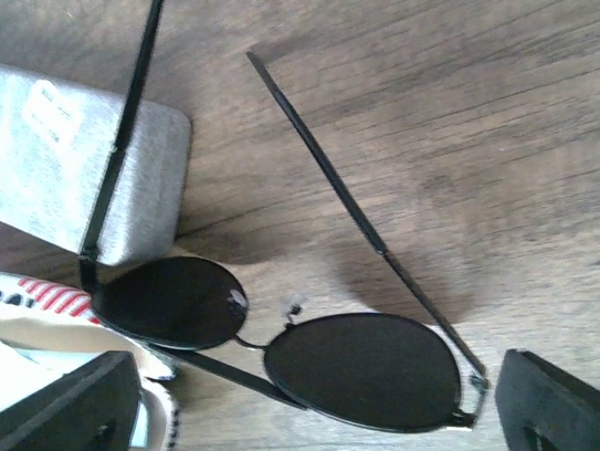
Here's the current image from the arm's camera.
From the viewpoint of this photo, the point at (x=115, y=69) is 19.9 centimeters away.
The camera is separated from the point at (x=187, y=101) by 18.7 centimeters.
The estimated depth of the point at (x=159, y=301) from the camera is 16.1 centimeters.
